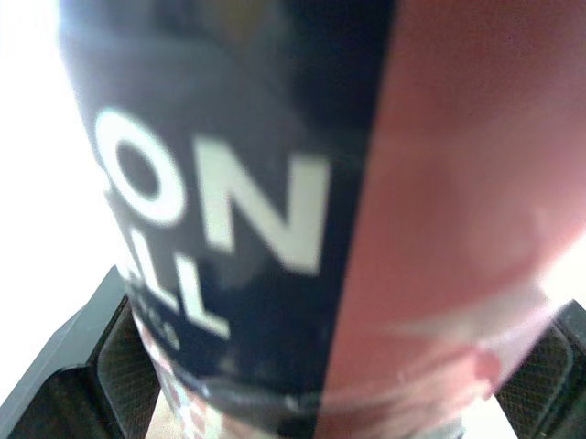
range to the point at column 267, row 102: 3.5 centimeters
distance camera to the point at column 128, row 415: 6.2 centimeters
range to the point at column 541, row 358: 5.9 centimeters
